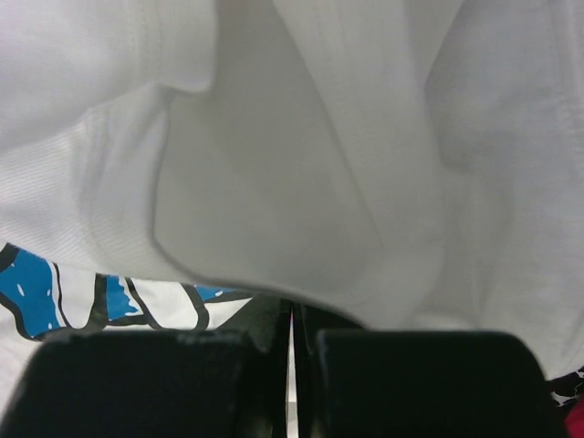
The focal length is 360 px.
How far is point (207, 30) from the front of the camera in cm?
11.6

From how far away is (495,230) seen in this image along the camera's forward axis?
13.9 cm

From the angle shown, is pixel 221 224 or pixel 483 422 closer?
pixel 483 422

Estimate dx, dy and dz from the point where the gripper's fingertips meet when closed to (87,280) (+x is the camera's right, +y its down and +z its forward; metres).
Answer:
(-0.109, 0.011, 0.040)

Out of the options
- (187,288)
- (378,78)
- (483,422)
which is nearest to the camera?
(483,422)

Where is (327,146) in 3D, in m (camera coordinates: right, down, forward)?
(0.011, -0.028, 0.129)

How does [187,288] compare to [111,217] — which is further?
[187,288]

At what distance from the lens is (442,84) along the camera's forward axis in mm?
120

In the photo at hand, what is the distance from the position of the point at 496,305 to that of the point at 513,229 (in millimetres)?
33

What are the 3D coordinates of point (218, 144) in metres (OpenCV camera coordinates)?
(-0.030, -0.030, 0.137)

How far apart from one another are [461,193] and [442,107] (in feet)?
0.113

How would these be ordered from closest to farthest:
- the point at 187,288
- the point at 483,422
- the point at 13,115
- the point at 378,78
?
the point at 483,422, the point at 378,78, the point at 13,115, the point at 187,288

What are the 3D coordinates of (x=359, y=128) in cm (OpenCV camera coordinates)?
(2.2, -3.2, 12.2)

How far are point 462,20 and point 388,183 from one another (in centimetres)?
5.5

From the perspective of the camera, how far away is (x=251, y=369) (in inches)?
1.60

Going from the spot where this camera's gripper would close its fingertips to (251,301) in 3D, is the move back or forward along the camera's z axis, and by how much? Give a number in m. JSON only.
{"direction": "back", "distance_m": 0.050}

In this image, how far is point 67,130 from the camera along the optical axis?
0.140 meters

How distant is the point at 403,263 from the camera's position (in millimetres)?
145

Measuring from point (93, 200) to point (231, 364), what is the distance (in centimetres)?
13.8

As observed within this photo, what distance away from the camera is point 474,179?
0.134 metres

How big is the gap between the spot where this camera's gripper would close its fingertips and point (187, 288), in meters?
0.060

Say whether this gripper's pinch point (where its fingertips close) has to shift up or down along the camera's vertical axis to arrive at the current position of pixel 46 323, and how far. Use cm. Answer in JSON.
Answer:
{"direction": "down", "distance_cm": 4.1}

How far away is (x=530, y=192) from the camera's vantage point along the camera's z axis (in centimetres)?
13.0

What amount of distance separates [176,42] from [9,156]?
0.088 metres

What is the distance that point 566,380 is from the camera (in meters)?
0.166

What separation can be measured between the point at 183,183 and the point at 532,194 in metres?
0.133
